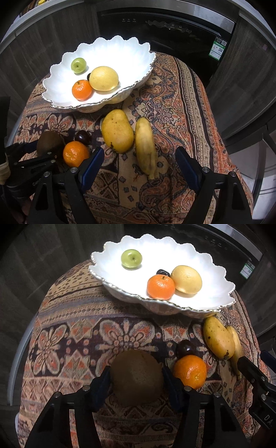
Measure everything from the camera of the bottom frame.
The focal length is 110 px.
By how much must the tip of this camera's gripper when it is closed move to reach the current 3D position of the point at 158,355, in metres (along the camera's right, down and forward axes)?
(0.030, -0.015, 0.011)

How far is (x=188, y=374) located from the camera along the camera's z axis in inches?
3.98

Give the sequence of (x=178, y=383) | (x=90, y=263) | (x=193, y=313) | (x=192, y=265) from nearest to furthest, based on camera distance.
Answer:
(x=178, y=383) < (x=193, y=313) < (x=192, y=265) < (x=90, y=263)

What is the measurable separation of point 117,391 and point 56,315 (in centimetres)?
19.3

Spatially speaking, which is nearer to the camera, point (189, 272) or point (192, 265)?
point (189, 272)

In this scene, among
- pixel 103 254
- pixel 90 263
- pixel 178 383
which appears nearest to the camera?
pixel 178 383

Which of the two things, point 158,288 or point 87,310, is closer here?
point 158,288

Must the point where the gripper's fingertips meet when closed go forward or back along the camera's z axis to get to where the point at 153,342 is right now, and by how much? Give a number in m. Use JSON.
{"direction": "forward", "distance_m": 0.019}

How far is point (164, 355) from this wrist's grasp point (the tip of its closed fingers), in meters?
0.04

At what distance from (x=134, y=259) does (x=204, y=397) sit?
0.25 metres

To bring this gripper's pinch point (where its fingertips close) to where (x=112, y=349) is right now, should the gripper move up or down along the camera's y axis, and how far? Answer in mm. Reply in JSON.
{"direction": "up", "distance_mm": 24}

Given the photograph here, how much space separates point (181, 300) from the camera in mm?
169

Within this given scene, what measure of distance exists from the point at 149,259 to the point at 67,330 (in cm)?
24.9

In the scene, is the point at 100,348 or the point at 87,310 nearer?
the point at 100,348

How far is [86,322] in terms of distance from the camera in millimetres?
160

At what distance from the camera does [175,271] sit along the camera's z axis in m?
0.14

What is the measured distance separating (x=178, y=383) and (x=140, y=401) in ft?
0.12

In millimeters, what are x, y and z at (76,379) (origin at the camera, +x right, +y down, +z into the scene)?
(-87, 54, 127)

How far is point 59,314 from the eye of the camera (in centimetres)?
16.7

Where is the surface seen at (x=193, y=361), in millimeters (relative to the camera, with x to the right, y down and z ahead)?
(63, 23, 106)

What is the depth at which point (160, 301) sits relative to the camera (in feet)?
0.30

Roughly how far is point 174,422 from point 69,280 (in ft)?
1.24

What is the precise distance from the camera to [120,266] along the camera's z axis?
0.616 ft

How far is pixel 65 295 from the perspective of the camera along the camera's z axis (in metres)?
0.19

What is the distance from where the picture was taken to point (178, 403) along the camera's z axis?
60mm

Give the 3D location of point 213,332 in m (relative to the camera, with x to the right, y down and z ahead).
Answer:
(0.113, -0.013, 0.126)

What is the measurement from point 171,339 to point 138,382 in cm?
9.0
